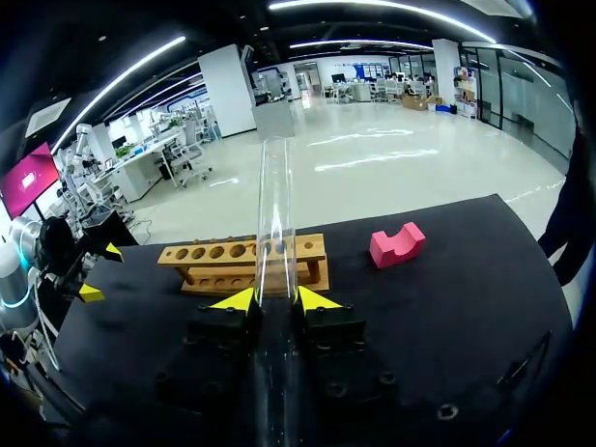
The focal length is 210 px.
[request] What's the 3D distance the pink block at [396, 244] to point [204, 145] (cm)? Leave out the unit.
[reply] 536.5
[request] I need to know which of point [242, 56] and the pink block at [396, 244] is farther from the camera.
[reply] point [242, 56]
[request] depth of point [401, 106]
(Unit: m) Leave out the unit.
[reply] 4.729
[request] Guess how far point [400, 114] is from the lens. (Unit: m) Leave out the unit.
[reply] 4.018
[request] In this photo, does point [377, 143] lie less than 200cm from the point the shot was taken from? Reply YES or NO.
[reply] NO
